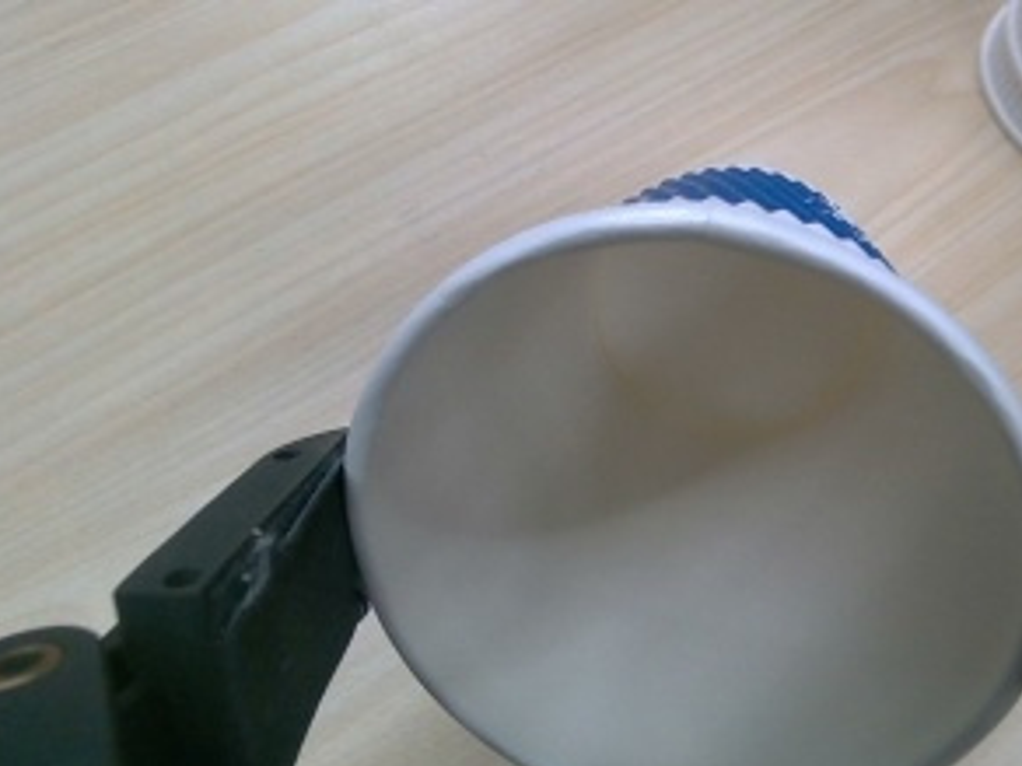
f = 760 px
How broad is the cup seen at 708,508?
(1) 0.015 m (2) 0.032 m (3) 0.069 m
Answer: (3) 0.069 m
